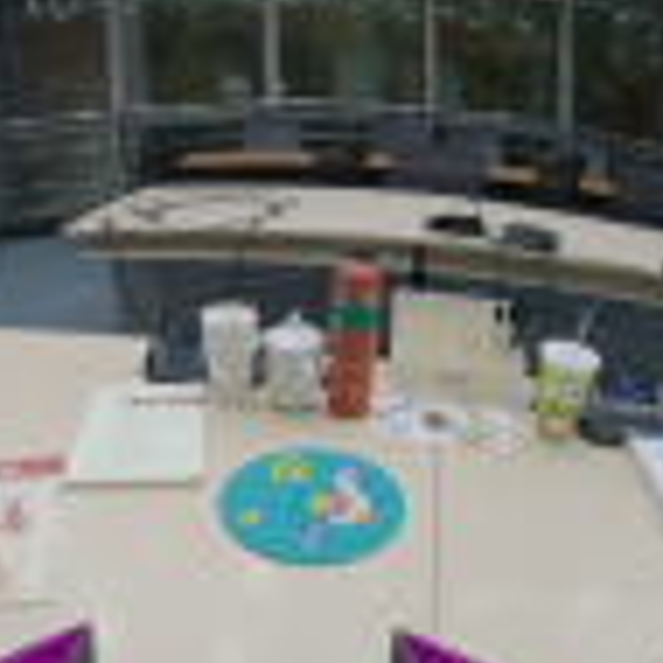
Question: Find a pale table and give the pixel. Write "absent" for anything that's not in the picture.
Answer: column 233, row 645

Question: How far does the round blue mouse mat lie from the point of view of this shot (m)? Write "absent" for anything that's not in the picture.
Answer: About 0.70 metres.

Question: Find the depth of the point at column 108, row 310. Use m.
Answer: About 3.33 metres.

